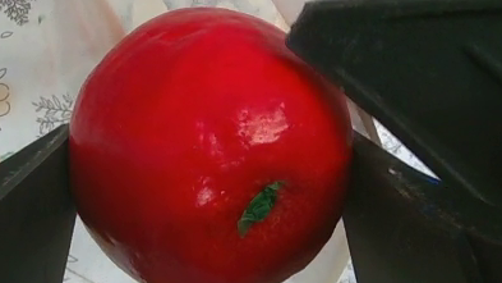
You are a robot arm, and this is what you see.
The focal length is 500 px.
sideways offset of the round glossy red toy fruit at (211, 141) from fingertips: Right 0.1 cm.
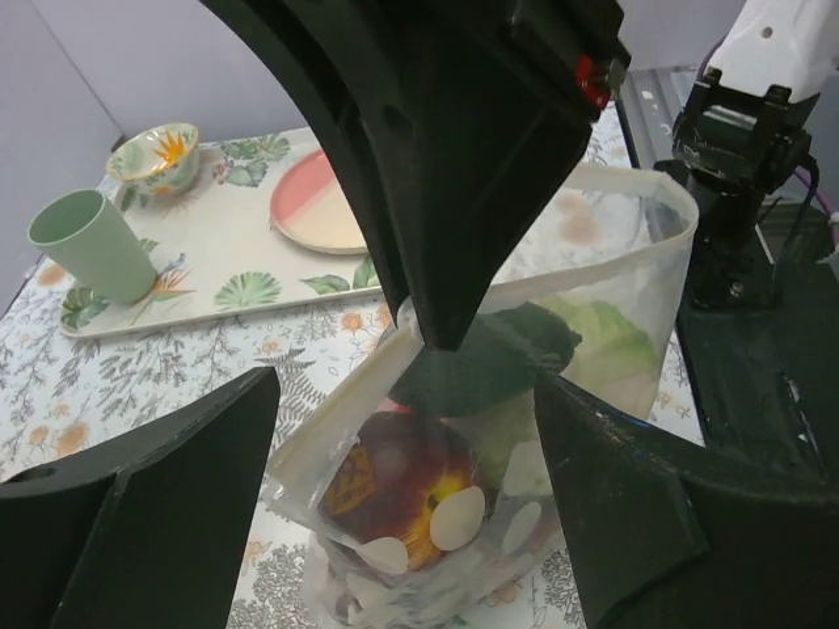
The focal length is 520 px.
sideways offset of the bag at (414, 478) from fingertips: Right 0.3 cm.
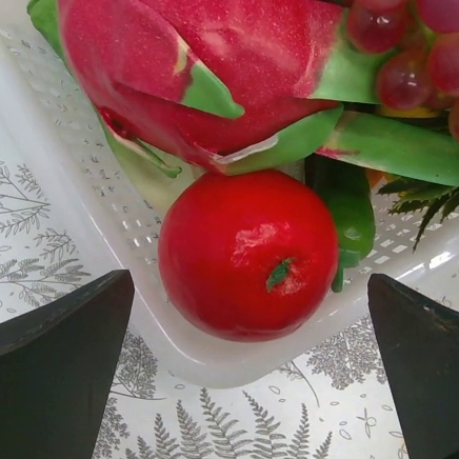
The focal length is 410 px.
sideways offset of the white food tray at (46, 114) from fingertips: Left 9.8 cm.
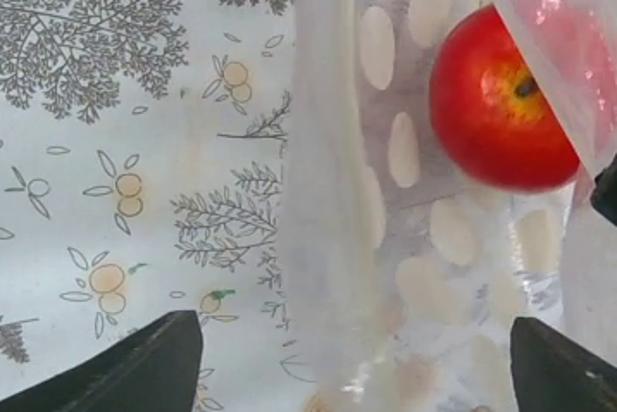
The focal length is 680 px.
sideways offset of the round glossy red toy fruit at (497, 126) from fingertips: Right 5.4 cm.
